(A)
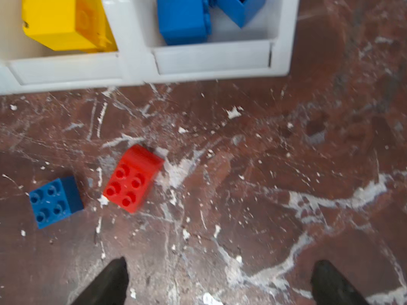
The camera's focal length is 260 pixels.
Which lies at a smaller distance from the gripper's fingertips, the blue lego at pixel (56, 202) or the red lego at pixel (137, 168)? The red lego
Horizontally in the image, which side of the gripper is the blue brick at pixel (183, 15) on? Left
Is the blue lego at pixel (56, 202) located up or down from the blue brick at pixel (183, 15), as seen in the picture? Down
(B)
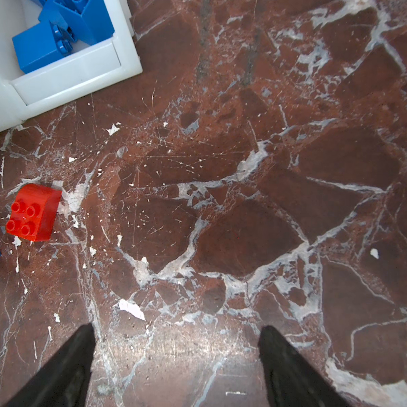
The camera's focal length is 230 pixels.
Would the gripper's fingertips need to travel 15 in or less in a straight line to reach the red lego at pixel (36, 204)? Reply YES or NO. YES
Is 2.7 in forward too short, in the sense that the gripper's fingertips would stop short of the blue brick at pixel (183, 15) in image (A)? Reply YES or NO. YES
